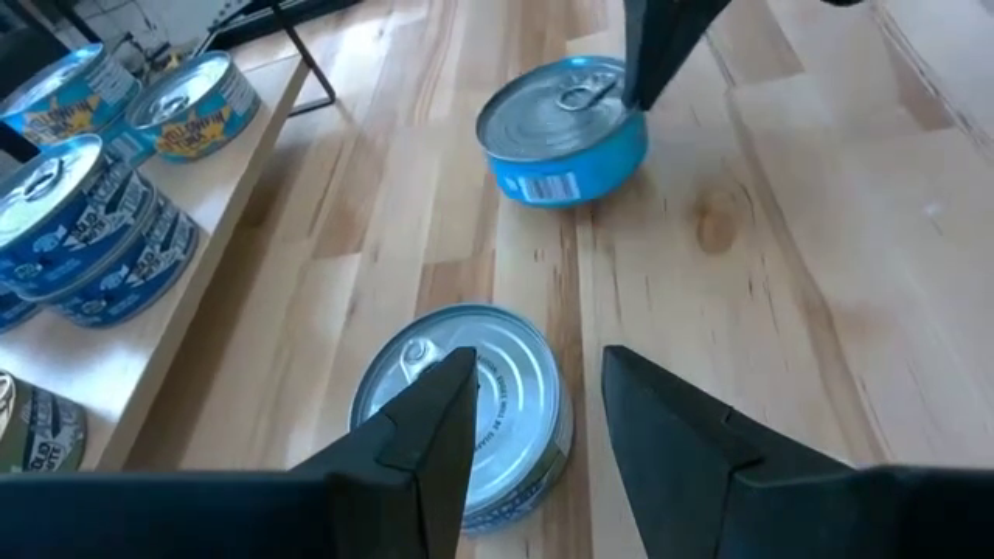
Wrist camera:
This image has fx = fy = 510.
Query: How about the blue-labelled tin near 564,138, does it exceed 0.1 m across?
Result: no
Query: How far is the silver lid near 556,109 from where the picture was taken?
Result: 0.247 m
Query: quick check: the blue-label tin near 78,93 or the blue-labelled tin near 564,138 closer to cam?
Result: the blue-labelled tin
